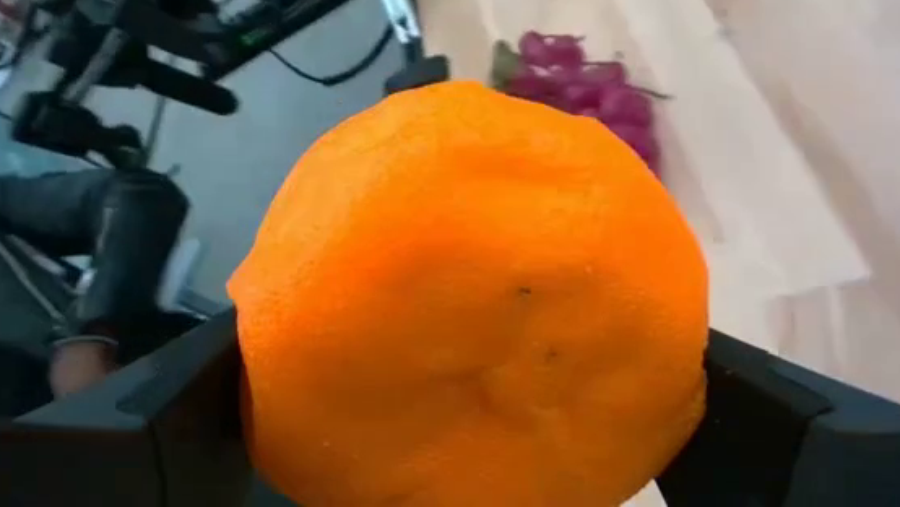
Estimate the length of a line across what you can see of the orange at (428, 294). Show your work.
True span ≈ 6.7 cm
Edges: (231, 294), (705, 294)
Span in pixels = 705 - 231 = 474 px
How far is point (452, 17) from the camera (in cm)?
45.8
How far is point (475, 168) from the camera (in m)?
0.072
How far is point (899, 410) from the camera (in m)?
0.061
